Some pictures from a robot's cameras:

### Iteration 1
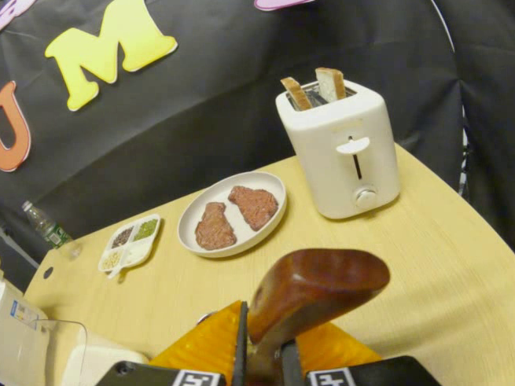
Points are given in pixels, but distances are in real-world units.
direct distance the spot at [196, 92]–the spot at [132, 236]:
42.0 centimetres

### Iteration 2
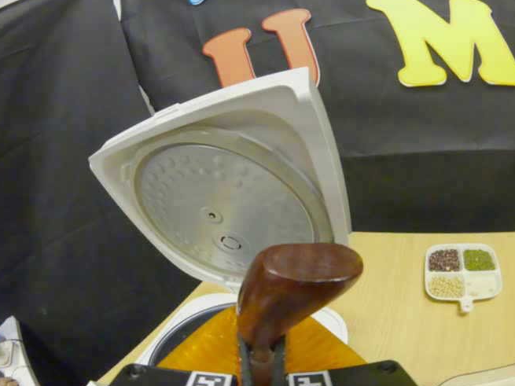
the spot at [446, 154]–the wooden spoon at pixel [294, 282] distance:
62.4 centimetres
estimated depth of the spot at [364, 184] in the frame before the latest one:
29.2 centimetres
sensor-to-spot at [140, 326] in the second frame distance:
83.5 centimetres

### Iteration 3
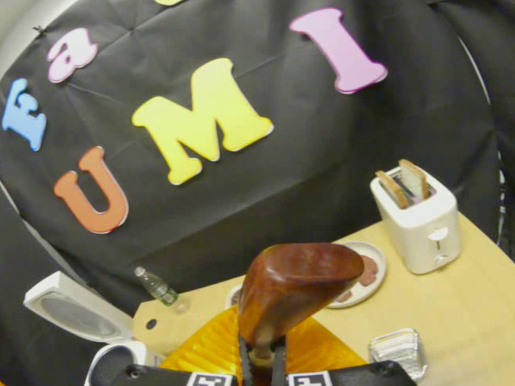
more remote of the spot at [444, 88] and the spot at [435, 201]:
the spot at [444, 88]
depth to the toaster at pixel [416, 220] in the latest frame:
38.0 centimetres
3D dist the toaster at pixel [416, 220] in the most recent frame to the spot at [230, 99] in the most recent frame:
59.8 centimetres

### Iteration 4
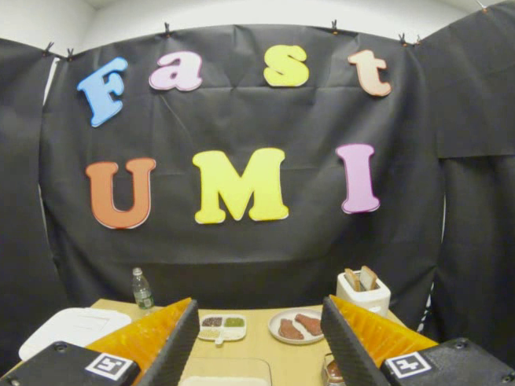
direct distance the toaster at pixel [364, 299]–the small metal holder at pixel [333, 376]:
29.3 centimetres
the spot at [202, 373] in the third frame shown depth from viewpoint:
6.2 centimetres
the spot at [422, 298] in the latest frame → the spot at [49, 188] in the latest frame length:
190.5 centimetres
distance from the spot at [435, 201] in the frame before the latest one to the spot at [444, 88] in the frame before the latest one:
55.4 centimetres
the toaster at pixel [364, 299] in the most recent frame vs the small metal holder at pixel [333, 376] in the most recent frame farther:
the toaster
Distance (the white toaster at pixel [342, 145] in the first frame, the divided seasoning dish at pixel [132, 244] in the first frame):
47.1 centimetres
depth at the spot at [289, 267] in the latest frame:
98.5 centimetres
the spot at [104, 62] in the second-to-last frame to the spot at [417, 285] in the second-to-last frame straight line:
114.2 centimetres
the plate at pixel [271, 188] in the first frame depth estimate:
46.2 centimetres
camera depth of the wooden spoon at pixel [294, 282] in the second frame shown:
6.1 centimetres
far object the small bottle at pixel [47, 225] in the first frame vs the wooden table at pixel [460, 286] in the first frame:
the small bottle
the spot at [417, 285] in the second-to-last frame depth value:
41.6 centimetres
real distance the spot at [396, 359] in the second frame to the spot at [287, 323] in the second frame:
35.7 centimetres
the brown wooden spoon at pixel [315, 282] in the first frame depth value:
6.4 centimetres
